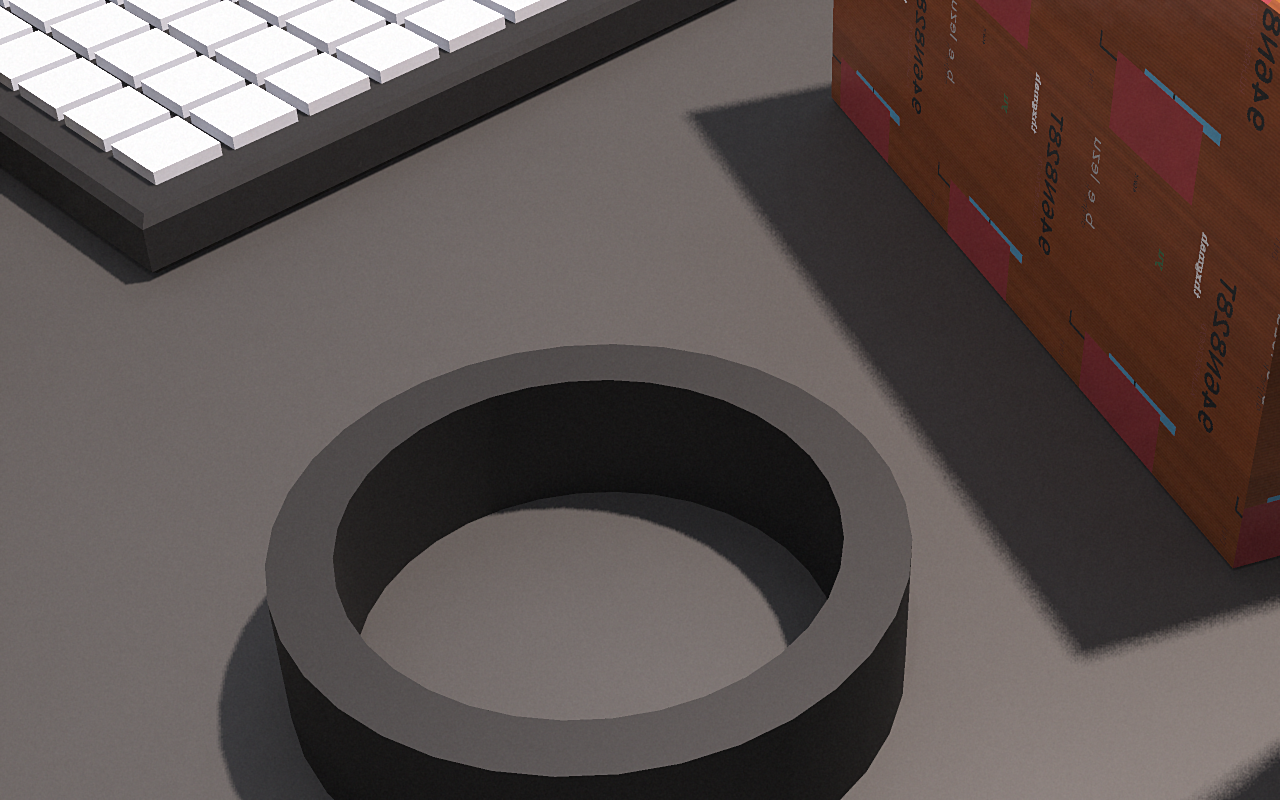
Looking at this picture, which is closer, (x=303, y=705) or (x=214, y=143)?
(x=303, y=705)

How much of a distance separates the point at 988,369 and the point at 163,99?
7.30 inches

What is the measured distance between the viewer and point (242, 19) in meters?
0.46

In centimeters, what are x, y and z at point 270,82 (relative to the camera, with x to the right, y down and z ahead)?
(-7.9, -6.8, 43.2)

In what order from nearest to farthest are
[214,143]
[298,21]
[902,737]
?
[902,737], [214,143], [298,21]

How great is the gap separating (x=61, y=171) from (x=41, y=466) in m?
0.08

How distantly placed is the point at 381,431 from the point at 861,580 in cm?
8.3

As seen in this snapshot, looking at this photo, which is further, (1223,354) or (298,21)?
(298,21)

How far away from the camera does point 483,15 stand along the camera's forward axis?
1.486 ft

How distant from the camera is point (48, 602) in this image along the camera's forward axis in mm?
330

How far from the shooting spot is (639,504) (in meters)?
0.34

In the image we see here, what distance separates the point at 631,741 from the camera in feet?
0.88

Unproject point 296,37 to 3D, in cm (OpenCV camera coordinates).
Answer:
(-7.6, -8.0, 44.8)

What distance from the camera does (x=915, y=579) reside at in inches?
12.83

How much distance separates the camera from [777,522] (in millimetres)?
332

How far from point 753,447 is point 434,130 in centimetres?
14.5

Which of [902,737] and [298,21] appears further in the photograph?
[298,21]

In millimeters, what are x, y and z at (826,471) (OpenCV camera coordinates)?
(29, 11, 311)

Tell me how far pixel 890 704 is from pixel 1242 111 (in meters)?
0.10

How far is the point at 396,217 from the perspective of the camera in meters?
0.42

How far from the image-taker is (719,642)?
1.038ft

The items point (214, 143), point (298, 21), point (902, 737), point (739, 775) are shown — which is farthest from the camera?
point (298, 21)

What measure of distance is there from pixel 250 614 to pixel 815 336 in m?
0.12
